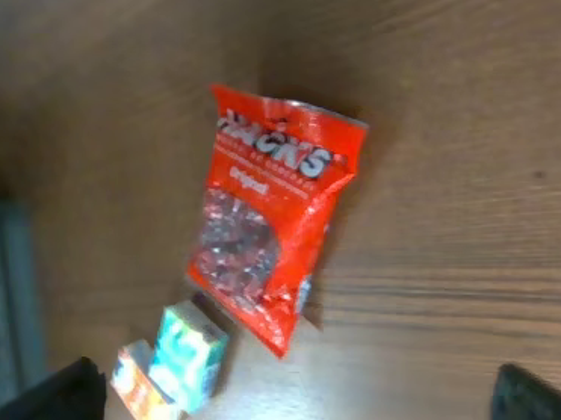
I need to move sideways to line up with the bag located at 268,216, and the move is 0.7 in left.
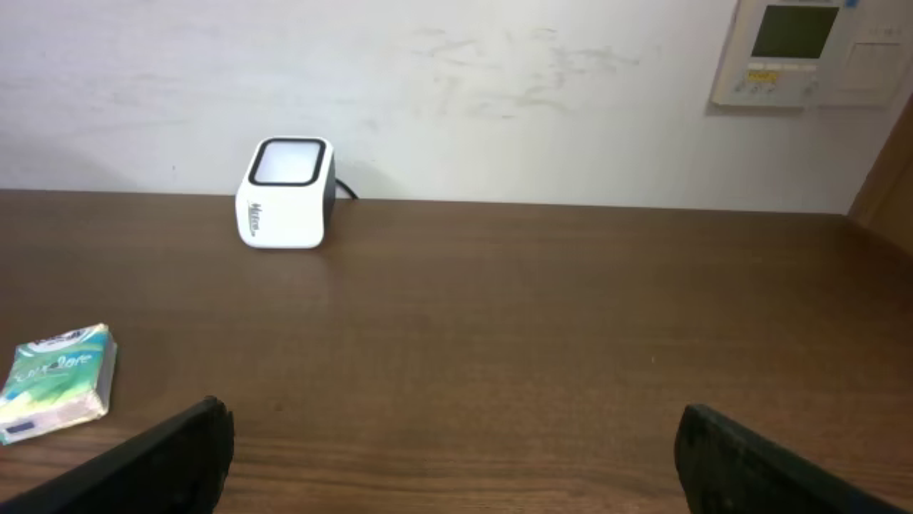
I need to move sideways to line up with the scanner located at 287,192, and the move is 6.8 in left.
